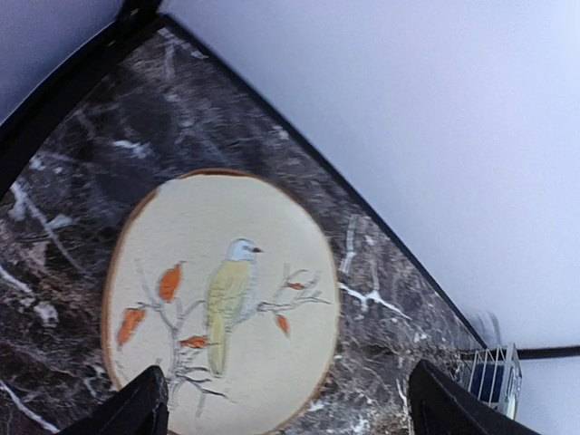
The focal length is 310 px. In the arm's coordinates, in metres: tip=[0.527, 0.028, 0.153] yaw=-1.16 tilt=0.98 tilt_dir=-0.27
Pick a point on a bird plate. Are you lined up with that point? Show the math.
Bird plate: pixel (222, 294)
Going straight down, the gripper lands at: (162, 344)
Error right in the picture ≈ 0.044 m
Error up in the picture ≈ 0.034 m
Picture right, in the arm's axes = (cos(yaw), sin(yaw)) = (cos(-1.16), sin(-1.16)) = (0.399, -0.917)
Picture up, in the arm's axes = (-sin(yaw), cos(yaw)) = (0.917, 0.399)
Move = error right * picture right + error up * picture up = 0.044 * (0.399, -0.917) + 0.034 * (0.917, 0.399) = (0.049, -0.027) m
New position = tip + move = (0.527, 0.028) + (0.049, -0.027) = (0.576, 0.001) m
Distance to move = sqrt(0.049^2 + (-0.027)^2) = 0.056 m
Lined up (within 0.02 m)? 0.056 >= 0.02, so no
